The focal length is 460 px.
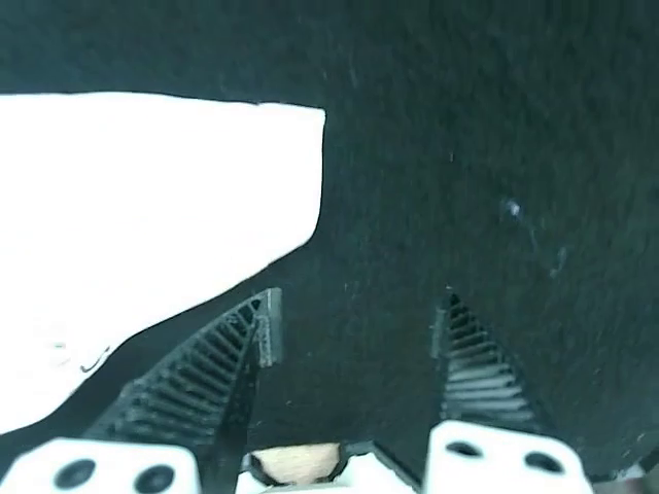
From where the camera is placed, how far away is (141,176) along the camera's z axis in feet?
0.585

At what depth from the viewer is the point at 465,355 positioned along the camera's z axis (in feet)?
0.331

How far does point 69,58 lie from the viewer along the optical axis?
0.160m

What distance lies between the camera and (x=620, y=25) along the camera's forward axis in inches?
6.06

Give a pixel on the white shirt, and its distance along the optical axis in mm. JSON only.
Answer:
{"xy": [154, 195], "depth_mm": 182}

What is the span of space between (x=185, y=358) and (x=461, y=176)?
0.424 ft

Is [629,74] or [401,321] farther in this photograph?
[401,321]

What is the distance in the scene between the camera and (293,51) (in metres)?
0.160

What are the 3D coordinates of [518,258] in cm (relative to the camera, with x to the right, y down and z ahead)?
(8.4, 0.7, 20.6)

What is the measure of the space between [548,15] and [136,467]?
16.9 centimetres

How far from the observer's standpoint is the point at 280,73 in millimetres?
164

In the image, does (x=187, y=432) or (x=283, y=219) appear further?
(x=283, y=219)

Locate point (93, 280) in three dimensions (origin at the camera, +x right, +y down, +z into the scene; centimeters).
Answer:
(-9.9, 1.5, 19.7)

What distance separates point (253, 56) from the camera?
0.528ft

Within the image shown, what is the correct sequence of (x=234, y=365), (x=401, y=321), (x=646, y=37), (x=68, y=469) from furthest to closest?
1. (x=401, y=321)
2. (x=646, y=37)
3. (x=234, y=365)
4. (x=68, y=469)

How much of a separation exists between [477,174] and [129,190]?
0.447 feet

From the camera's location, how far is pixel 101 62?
0.161m

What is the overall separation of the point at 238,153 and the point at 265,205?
2.3 cm
